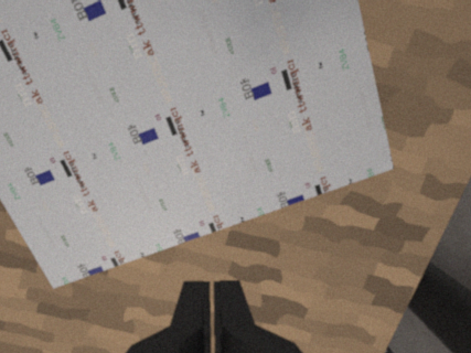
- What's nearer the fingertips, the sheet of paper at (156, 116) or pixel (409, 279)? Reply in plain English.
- The sheet of paper is closer.
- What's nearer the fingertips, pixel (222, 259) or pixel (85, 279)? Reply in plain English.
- Pixel (222, 259) is closer.
